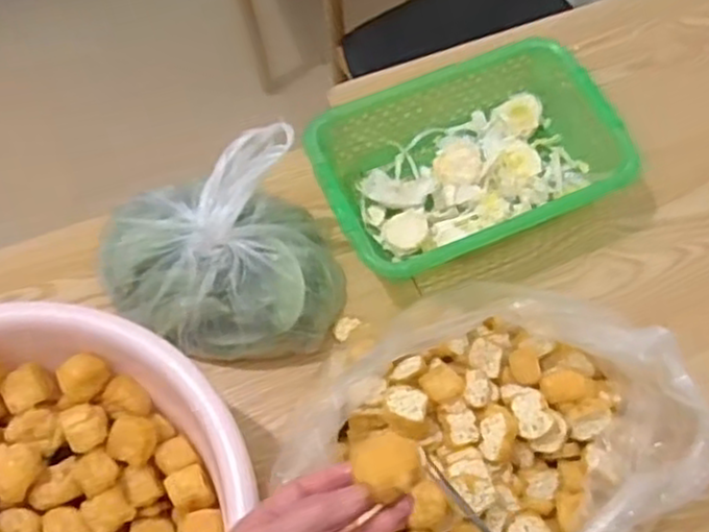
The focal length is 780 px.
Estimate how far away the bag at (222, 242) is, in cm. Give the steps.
Opposite edges: (235, 138), (311, 352)
Actual size ≈ 18.9 cm
Size in pixels = sqrt((311 - 235)^2 + (352 - 138)^2) = 227 px
Depth = focal length * actual size / size in pixels = 780 * 18.9 / 227 = 64.9 cm
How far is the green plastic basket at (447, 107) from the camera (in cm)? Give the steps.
Opposite edges: (331, 210), (606, 96)
Actual size ≈ 27.7 cm
Size in pixels = sqrt((606 - 331)^2 + (210 - 96)^2) = 298 px
Depth = focal length * actual size / size in pixels = 780 * 27.7 / 298 = 72.5 cm
